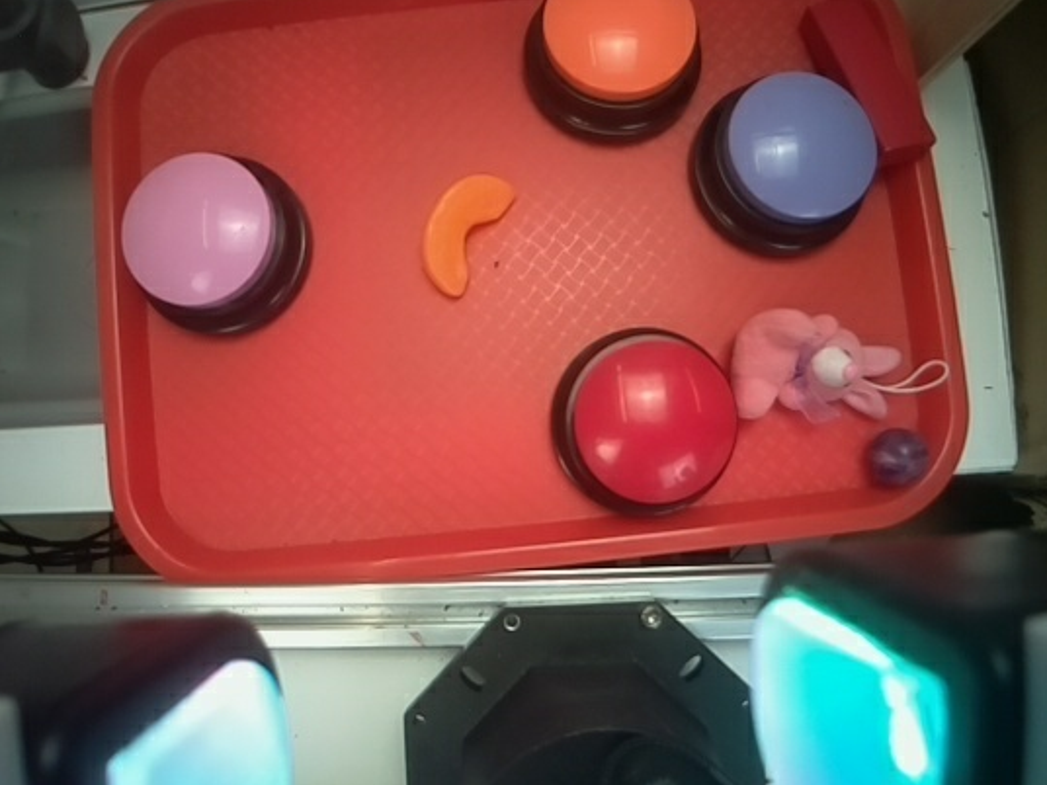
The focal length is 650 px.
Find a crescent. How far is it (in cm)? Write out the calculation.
Position in the image: (465, 229)
Opposite edges: (432, 282), (488, 176)
Size in pixels = √((488 − 432)² + (282 − 176)²) = 120 px
Actual size ≈ 5.9 cm
Distance = focal length × actual size ÷ size in pixels = 650 × 5.9 ÷ 120 = 32.0 cm
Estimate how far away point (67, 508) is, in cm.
30.2
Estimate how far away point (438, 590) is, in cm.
30.1
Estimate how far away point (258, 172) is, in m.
0.29
